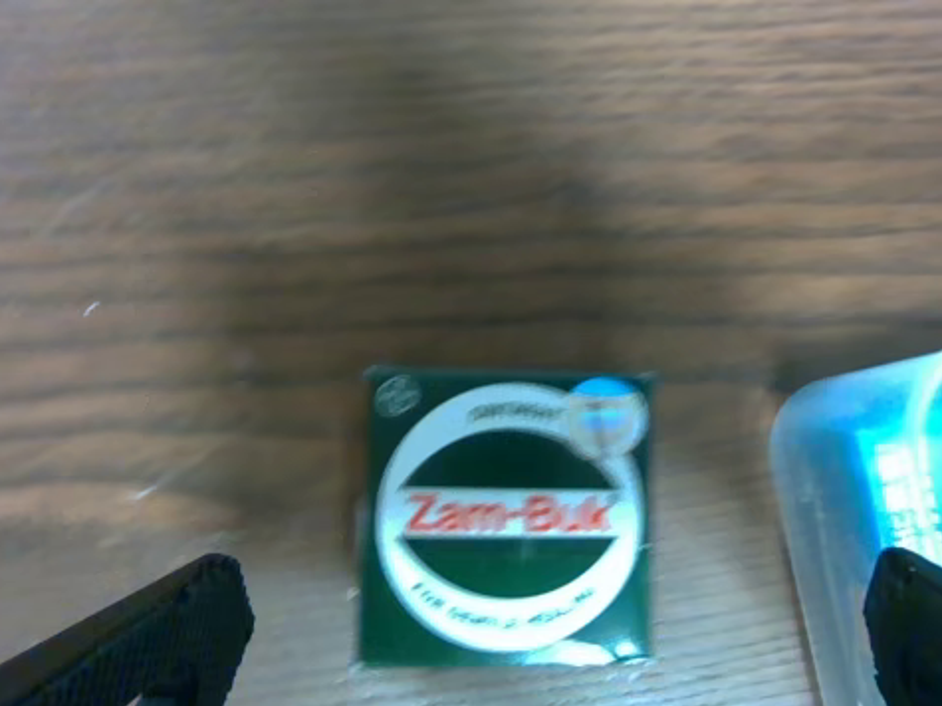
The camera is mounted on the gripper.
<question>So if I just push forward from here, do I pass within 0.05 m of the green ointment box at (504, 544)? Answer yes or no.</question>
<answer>Yes.</answer>
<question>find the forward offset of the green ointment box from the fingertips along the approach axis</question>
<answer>0.035 m.</answer>
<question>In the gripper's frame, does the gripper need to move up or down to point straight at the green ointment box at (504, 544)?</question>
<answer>Down.</answer>
